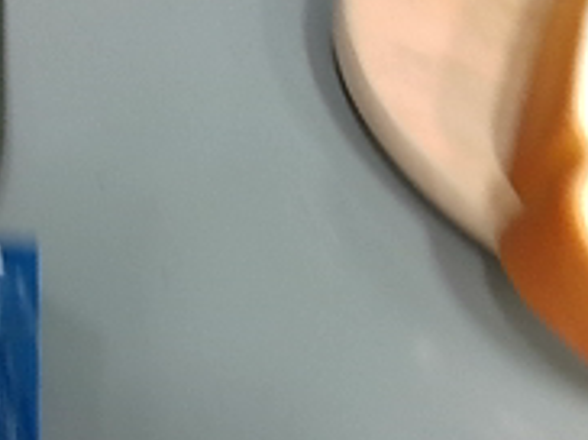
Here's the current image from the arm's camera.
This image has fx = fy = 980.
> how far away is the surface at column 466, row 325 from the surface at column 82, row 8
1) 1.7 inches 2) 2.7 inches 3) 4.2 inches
3
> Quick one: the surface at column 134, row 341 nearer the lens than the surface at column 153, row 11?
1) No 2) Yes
2
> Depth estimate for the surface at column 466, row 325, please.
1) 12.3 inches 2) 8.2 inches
2
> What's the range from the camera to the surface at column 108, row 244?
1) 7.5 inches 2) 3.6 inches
1
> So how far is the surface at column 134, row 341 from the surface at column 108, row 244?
0.8 inches.
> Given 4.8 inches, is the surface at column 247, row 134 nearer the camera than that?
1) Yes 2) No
2
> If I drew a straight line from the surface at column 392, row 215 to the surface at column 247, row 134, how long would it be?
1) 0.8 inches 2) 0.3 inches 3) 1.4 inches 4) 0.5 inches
3
